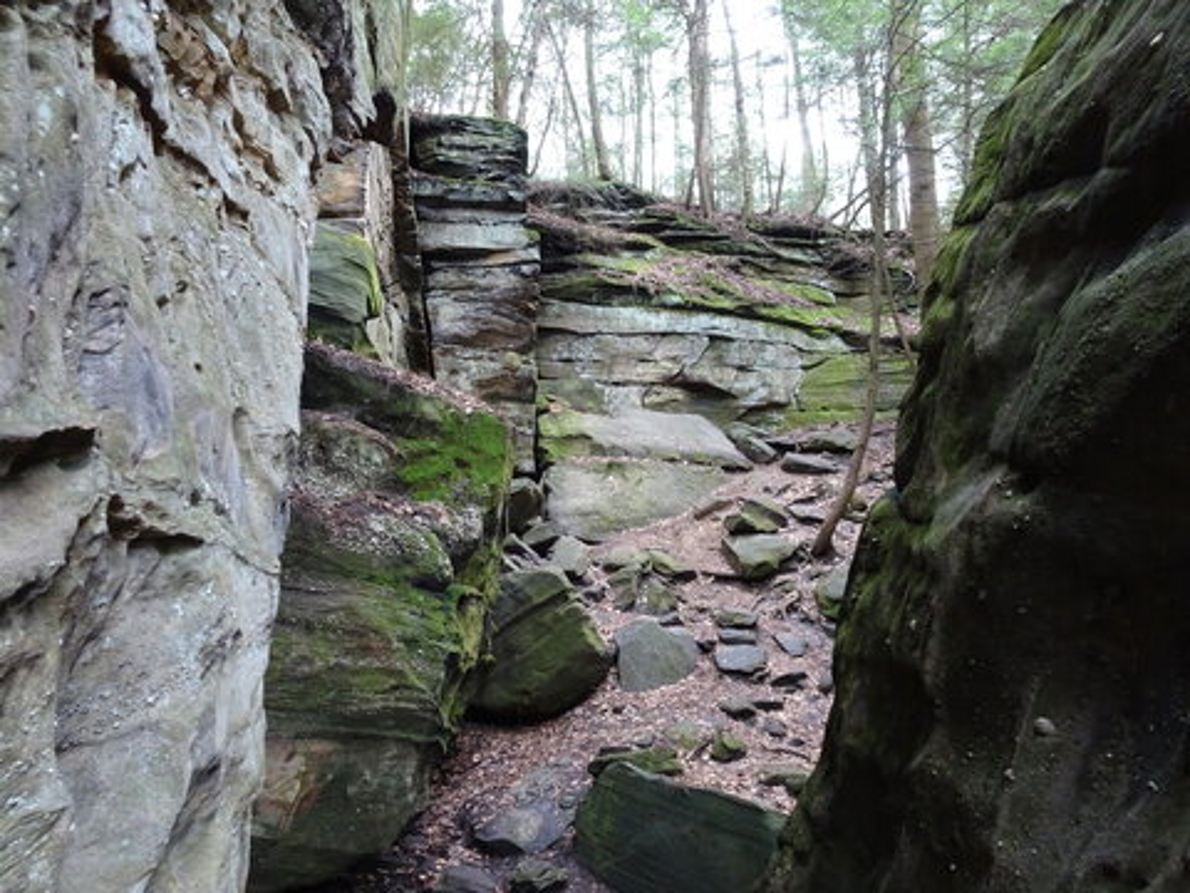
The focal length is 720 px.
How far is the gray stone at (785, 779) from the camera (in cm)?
532.4
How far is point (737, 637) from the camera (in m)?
7.520
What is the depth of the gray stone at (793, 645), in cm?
739.1
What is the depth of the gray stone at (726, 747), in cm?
573.8
